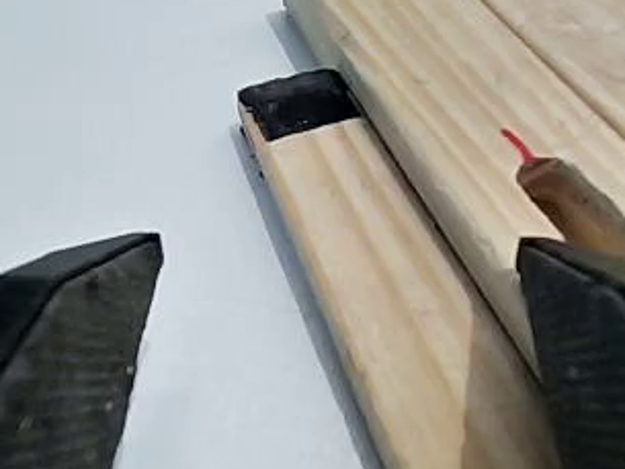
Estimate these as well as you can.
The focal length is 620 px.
camera to the black end cap distance pls
In millimeters, please. It may not be in the frame, in which case answer "can't see it".
Answer: about 147 mm
Estimate the true distance between the surface at <318, 80> and the surface at <177, 431>. In millimeters, please.
Answer: about 90 mm
Report the depth value at the surface at <181, 408>. In millimeters, please.
Answer: about 102 mm
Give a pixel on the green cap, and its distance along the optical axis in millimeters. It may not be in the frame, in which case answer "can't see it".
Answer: can't see it
